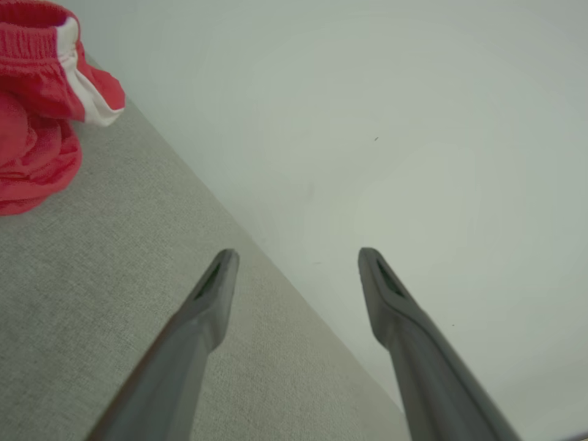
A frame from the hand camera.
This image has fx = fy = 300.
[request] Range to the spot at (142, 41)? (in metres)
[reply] I'd say 0.484 m.
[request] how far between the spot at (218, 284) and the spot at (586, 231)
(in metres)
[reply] It comes to 0.896 m.
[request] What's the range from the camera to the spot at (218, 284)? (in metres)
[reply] Looks like 0.088 m.
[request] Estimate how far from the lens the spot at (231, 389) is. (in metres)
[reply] Roughly 0.233 m.
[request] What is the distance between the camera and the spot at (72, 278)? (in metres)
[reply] 0.174 m, roughly.
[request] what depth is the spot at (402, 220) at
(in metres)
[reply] The camera is 0.650 m from the spot at (402, 220).
